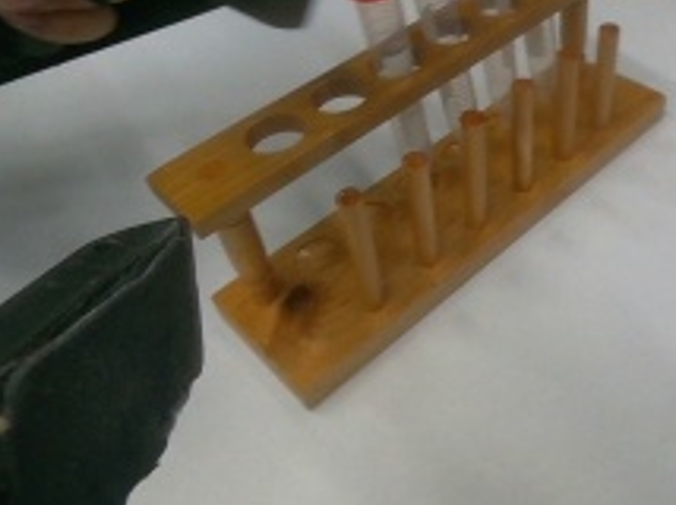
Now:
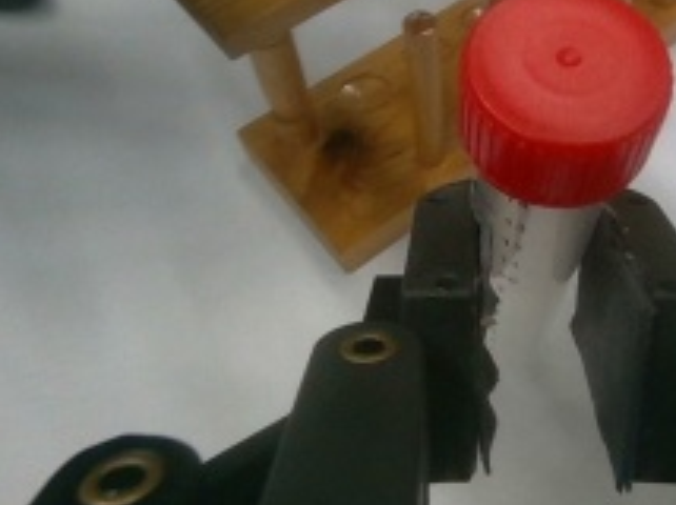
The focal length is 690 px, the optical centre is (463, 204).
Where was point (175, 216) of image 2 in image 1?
hidden
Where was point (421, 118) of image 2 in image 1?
[361, 271]
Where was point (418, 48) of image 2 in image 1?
[350, 219]
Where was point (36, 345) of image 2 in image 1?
hidden
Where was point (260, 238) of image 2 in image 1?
[233, 386]
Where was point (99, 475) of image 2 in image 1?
on the gripper
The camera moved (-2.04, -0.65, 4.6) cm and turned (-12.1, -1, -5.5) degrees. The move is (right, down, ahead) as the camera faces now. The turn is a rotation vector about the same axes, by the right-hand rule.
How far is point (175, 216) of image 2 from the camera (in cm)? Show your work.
Match in image 1: hidden, so can't triangulate
Depth ≈ 24.3 cm
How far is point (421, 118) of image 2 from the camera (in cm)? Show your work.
Match in image 1: (361, 271)
Lens distortion: small
With the camera's turn undone = (361, 271) rotated by (12.1, 1, 5.5) degrees = (374, 115)
Disparity in x = 374 − 421 = -47 px
Pixels from centre = 374 − 463 = -89 px
Depth = (focal length × move right − pixels from centre × move ahead) / disparity = (690 × (-2.04) − (-89) × 4.6) / (-47) = (-1407.6 − (-409.4)) / (-47) = -998.2 / (-47) = 21.2 cm
